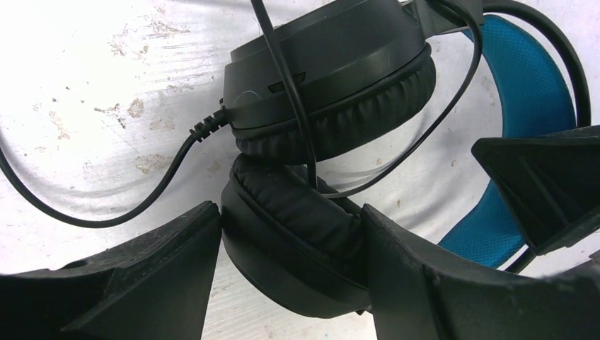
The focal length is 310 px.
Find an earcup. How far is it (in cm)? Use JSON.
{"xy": [292, 231], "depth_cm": 12.3}
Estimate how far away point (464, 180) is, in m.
0.276
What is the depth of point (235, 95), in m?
0.133
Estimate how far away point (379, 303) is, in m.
0.107
